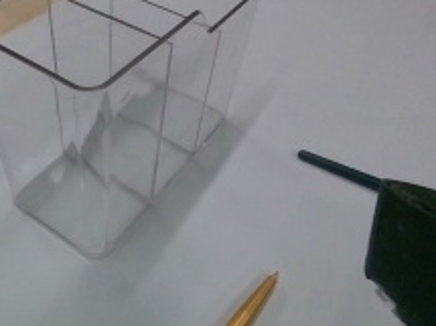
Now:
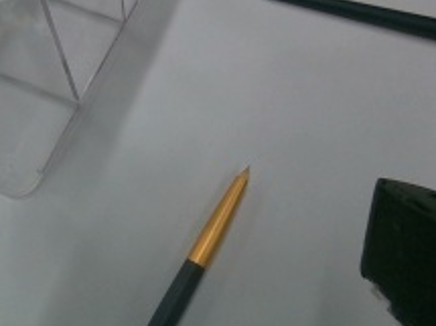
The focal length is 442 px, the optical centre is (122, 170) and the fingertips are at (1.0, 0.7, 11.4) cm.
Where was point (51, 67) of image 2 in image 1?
[135, 173]
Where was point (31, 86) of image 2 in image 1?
[117, 181]
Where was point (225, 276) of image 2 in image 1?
out of view
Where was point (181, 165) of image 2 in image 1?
[223, 260]
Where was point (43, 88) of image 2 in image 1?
[126, 185]
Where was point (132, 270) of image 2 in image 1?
out of view
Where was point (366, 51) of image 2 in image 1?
[374, 208]
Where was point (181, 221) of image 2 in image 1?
[219, 302]
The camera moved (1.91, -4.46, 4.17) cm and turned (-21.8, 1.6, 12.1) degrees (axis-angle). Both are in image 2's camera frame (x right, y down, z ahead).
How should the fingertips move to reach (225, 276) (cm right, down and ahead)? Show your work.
Match in image 1: out of view, so can't triangulate
Depth by eye ~ 15.1 cm
Right of the camera = (x - centre x) * depth / focal length = (225 - 122) * 15.1 / 442 = 3.5 cm
Down from the camera = (y - centre y) * depth / focal length = (276 - 170) * 15.1 / 442 = 3.6 cm
Offset = (right, down, depth) - fingertips = (3.5, 3.6, 15.1) - (1.0, 0.7, 11.4) = (2.5, 2.9, 3.7) cm
Would closing now pinch that exact spot? no
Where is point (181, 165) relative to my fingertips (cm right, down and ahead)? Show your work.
Match in image 1: (223, 260)
Lens distortion: small
Corrected for the turn = (223, 260) rotated by (21.8, -1.6, -12.1) degrees = (209, 69)
Parallax in y = 69 - 165 = -96 px
Pixels from centre = 69 - 170 = -101 px
Depth = (focal length * move down - pixels from centre * move ahead) / parallax = (442 * (-4.46) - (-101) * 4.17) / (-96) = (-1971.32 - (-421.17)) / (-96) = -1550.15 / (-96) = 16.1 cm
Right of the camera = (x - centre x) * depth / focal length = (181 - 122) * 16.1 / 442 = 2.1 cm
Down from the camera = (y - centre y) * depth / focal length = (165 - 170) * 16.1 / 442 = -0.2 cm
Offset = (right, down, depth) - fingertips = (2.1, -0.2, 16.1) - (1.0, 0.7, 11.4) = (1.1, -0.9, 4.7) cm
Would closing now pinch that exact spot? no
